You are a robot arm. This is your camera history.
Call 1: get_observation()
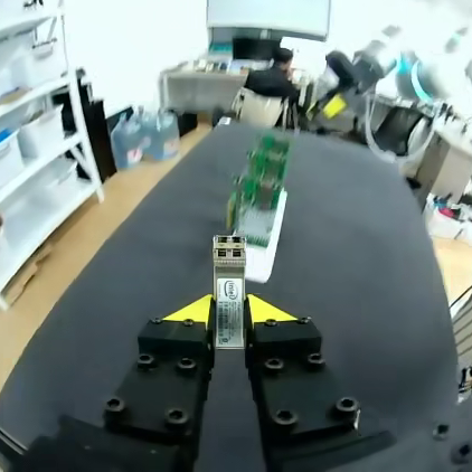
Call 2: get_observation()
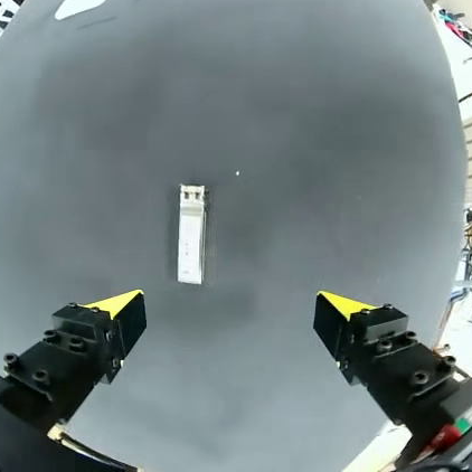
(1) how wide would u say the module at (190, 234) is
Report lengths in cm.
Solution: Probably around 1.5cm.
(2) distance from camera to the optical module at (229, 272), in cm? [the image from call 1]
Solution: Maybe 11.1cm.
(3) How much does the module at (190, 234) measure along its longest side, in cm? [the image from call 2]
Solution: Roughly 5.6cm.
